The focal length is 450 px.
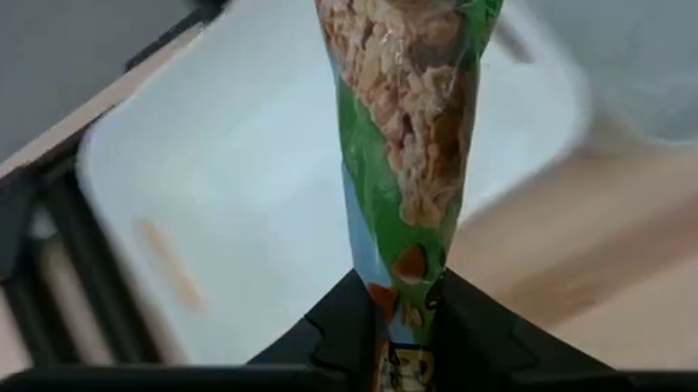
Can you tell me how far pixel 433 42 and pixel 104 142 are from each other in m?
0.203

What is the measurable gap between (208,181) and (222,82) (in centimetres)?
5.2

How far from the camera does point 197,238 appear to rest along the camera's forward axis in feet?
0.773

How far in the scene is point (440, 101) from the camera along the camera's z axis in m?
0.067

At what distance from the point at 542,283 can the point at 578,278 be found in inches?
0.74

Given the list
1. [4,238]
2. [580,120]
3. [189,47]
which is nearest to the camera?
[580,120]

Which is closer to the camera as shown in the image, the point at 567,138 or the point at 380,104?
the point at 380,104

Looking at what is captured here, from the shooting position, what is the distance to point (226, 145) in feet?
0.787

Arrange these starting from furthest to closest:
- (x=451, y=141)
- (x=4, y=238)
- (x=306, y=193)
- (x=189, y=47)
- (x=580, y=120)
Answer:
(x=4, y=238) → (x=306, y=193) → (x=189, y=47) → (x=580, y=120) → (x=451, y=141)

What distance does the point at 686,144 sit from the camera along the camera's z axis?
0.230 metres

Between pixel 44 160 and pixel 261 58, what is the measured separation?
6.70 inches

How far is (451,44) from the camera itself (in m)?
0.066

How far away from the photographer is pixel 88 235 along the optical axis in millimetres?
278

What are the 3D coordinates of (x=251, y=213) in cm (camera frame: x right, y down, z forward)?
(-5.1, 0.9, 23.8)

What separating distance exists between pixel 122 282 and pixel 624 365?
291mm

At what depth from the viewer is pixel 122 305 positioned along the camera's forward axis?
0.272 meters

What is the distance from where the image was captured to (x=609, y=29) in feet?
0.789

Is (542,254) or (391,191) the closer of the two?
(391,191)

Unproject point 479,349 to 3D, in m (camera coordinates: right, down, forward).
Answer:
(0.019, 0.023, 0.066)

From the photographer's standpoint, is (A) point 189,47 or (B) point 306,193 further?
(B) point 306,193

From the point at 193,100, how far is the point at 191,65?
1.8 cm

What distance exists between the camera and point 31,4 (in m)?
1.345

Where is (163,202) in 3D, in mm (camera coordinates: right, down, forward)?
(-97, 3, 235)
